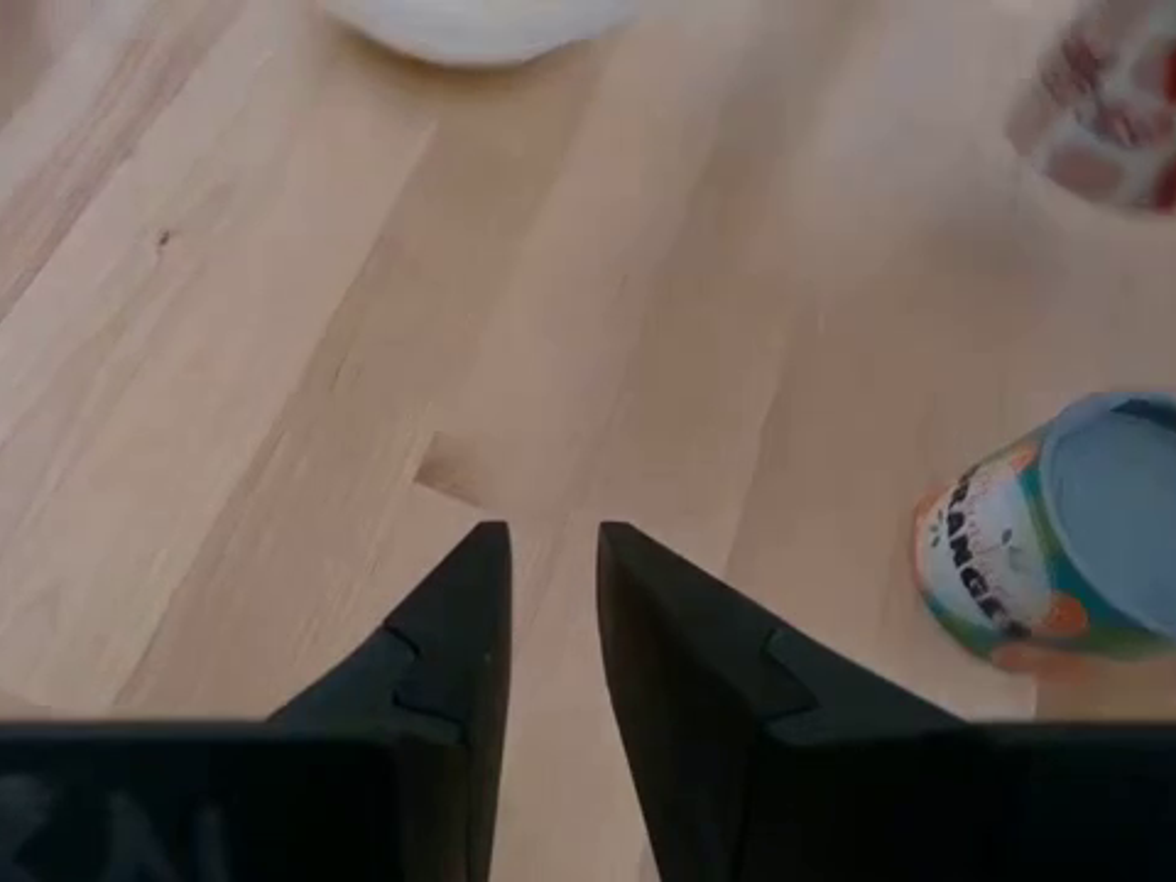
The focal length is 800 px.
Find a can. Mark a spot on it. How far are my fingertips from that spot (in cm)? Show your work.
Where the fingertips would meet: pixel (559, 578), depth ≈ 10.9 cm
Can: pixel (1089, 542), depth ≈ 19.0 cm
Forward = object depth - fingertip depth = 19.0 - 10.9 = 8.1 cm
Right of the fingertips ≈ 13.6 cm
Down from the fingertips ≈ 0.5 cm
Distance = sqrt(forward^2 + right^2 + down^2) = sqrt(8.1^2 + 13.6^2 + 0.5^2) = 15.8 cm
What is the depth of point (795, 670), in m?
0.066
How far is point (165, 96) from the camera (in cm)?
28.7
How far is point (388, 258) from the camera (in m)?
0.267
